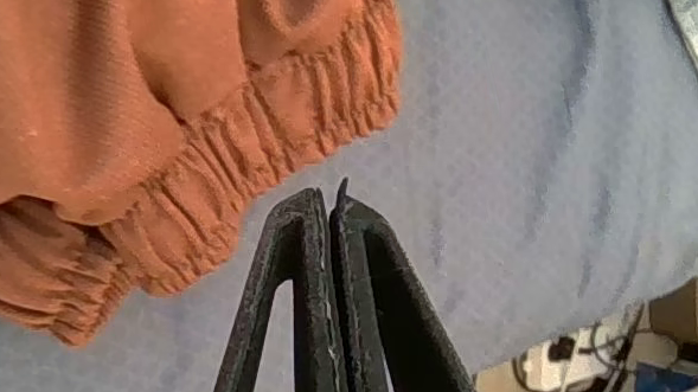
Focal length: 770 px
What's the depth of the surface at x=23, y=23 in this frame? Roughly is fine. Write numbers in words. sixteen centimetres
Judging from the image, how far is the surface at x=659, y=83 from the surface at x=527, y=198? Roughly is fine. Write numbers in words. twelve centimetres
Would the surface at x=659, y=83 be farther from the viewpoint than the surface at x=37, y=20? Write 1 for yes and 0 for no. 1
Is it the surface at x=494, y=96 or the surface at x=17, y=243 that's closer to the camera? the surface at x=17, y=243
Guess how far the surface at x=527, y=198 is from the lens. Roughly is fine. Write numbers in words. thirty-six centimetres
